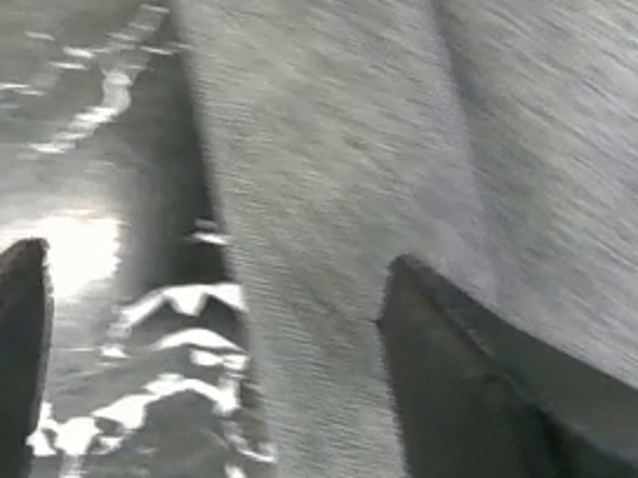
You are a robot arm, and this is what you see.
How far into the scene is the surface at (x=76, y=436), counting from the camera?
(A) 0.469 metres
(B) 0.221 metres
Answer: B
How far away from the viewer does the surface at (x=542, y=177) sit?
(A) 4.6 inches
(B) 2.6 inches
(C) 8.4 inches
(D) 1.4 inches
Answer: C
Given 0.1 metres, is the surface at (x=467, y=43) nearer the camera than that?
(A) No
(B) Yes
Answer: A
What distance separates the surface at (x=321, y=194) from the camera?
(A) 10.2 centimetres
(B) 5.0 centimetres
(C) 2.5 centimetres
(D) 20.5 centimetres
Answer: D
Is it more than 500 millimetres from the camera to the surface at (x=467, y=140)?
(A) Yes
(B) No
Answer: B
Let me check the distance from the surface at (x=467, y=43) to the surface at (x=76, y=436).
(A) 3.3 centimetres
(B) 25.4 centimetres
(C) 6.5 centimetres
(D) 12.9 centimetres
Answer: D
